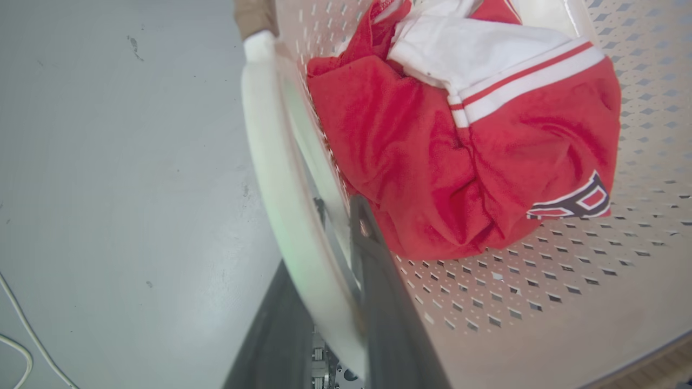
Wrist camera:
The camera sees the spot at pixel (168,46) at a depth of 0.371 m.
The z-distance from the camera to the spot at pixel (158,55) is 0.369 m.
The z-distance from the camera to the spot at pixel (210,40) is 0.377 m.
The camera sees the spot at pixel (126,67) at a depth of 0.360 m.
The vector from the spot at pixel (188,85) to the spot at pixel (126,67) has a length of 0.089 m.
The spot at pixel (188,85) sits 0.376 m from the camera.
